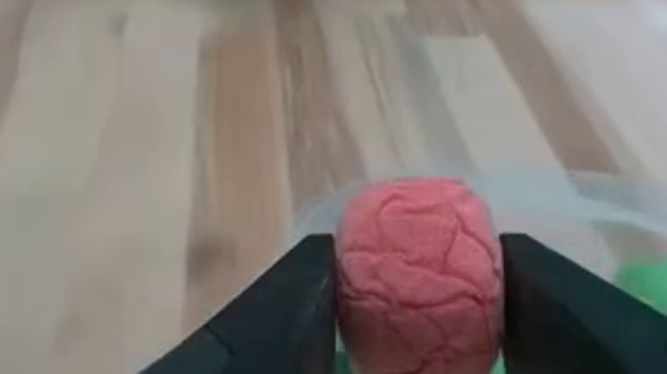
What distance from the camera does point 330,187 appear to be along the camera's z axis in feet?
1.083

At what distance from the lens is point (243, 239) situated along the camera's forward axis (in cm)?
30.1

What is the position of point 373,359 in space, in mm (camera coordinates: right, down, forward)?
(5, 22, 96)

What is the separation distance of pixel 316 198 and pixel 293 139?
0.142 ft

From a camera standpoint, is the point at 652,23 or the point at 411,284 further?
the point at 652,23

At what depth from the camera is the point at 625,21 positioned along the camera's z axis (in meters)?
0.483

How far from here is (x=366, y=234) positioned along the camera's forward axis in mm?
97

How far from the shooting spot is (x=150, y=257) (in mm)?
290

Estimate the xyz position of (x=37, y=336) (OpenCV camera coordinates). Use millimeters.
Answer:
(-101, 51, 258)

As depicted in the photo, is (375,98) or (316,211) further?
(375,98)

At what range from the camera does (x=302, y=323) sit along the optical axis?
0.077 meters

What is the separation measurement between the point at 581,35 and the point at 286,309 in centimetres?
43.1

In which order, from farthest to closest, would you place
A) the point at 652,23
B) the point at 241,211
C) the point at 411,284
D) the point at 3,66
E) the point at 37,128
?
the point at 652,23
the point at 3,66
the point at 37,128
the point at 241,211
the point at 411,284

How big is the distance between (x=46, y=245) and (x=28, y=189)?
0.036m

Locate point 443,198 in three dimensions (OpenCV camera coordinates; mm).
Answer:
(15, 1, 99)

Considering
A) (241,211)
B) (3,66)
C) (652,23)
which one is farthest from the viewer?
(652,23)

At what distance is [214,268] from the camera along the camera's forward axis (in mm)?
288

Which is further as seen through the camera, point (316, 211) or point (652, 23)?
point (652, 23)

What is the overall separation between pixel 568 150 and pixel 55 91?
258 mm

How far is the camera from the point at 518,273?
94 millimetres

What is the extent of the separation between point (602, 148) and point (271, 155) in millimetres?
166

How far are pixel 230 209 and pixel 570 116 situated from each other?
0.191m

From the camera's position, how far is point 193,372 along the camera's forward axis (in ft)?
0.217
